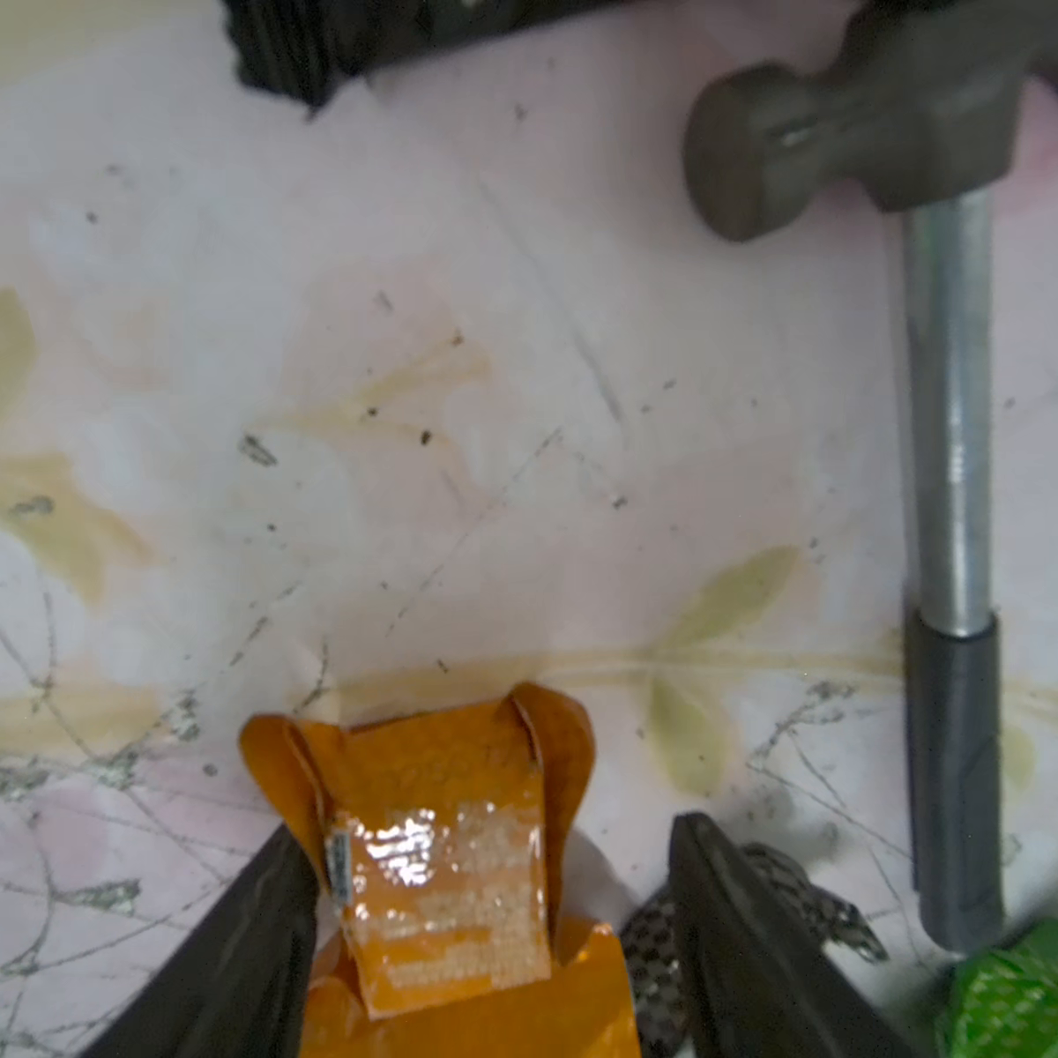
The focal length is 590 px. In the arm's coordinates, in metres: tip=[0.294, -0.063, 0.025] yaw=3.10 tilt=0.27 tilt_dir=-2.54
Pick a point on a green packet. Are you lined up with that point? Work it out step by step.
Green packet: pixel (1057, 997)
Spot straight below the gripper: (496, 850)
Offset right in the image ≈ 0.133 m
Offset up in the image ≈ -0.067 m
Image right, in the arm's axes = (cos(yaw), sin(yaw)) = (cos(3.10), sin(3.10)) = (-0.999, 0.042)
Image up, in the arm's axes = (-sin(yaw), cos(yaw)) = (-0.042, -0.999)
Move = offset right * image right + offset up * image up = 0.133 * (-0.999, 0.042) + (-0.067) * (-0.042, -0.999) = (-0.130, 0.073) m
Target = tip + move = (0.294, -0.063) + (-0.130, 0.073) = (0.164, 0.010) m
Length of the move = sqrt((-0.130)^2 + 0.073^2) = 0.149 m
Lined up (within 0.02 m)? 0.149 >= 0.02, so no
